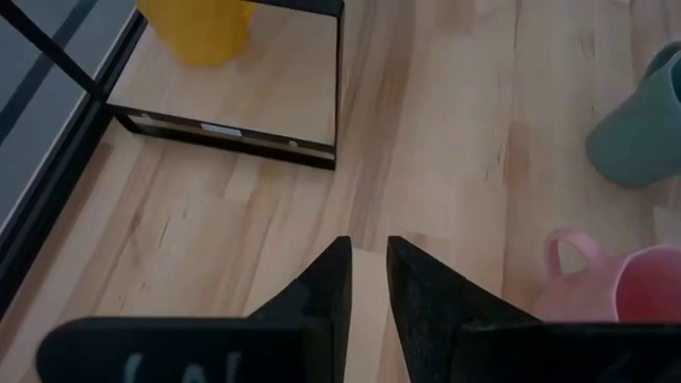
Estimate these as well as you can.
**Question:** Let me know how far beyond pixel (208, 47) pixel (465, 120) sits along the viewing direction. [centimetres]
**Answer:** Approximately 7 centimeters

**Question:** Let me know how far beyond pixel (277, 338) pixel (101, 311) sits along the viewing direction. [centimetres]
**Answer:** Approximately 24 centimeters

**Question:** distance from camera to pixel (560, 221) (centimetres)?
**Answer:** Approximately 32 centimeters

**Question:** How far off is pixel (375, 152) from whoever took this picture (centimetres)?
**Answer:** Approximately 34 centimeters

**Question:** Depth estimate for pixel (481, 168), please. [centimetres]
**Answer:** Approximately 33 centimeters

